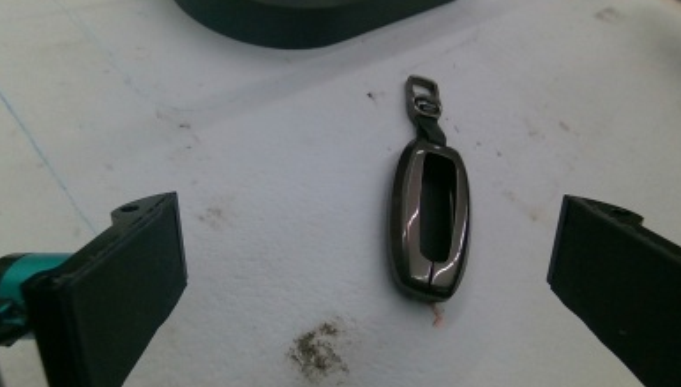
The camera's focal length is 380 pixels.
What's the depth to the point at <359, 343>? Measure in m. 0.157 m
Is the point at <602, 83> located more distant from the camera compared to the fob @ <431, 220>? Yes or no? Yes
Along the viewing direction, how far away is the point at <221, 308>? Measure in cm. 15.1 cm
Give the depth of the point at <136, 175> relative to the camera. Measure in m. 0.174 m
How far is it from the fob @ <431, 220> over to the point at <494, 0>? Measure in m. 0.300 m
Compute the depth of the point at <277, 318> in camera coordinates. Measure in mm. 155 mm
